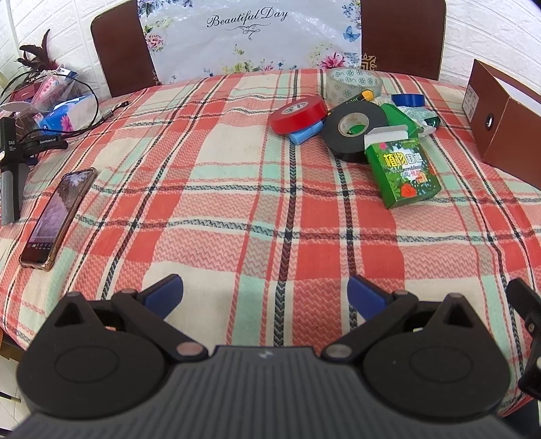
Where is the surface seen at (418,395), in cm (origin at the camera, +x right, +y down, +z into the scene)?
(3.5, 4.0, 3.8)

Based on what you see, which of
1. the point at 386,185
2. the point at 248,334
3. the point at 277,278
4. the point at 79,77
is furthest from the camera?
the point at 79,77

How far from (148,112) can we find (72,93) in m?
0.350

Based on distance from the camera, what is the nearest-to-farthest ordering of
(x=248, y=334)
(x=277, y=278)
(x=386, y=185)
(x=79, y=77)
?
(x=248, y=334)
(x=277, y=278)
(x=386, y=185)
(x=79, y=77)

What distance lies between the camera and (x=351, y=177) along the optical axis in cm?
23.5

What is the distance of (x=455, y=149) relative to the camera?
25.7 centimetres

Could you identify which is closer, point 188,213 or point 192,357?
point 192,357

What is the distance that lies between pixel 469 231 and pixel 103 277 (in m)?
0.336

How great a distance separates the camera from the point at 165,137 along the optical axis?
1.063ft

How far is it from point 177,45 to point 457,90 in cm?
62.5

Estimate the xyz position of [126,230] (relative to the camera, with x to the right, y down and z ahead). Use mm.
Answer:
(-133, 12, 221)

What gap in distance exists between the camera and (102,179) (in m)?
0.276

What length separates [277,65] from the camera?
47.7 cm

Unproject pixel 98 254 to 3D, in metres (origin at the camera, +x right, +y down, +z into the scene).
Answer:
(-0.158, 0.035, 0.203)

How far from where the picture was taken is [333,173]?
245mm

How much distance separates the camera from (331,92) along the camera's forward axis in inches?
12.84

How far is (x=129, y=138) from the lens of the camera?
34.1 centimetres

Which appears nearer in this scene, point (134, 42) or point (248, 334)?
point (248, 334)

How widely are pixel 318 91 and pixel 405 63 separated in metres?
0.273

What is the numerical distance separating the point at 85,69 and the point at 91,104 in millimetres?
206

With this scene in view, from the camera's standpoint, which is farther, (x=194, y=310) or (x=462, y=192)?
(x=462, y=192)

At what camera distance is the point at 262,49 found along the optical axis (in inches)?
17.71

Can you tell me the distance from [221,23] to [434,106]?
1.457 ft
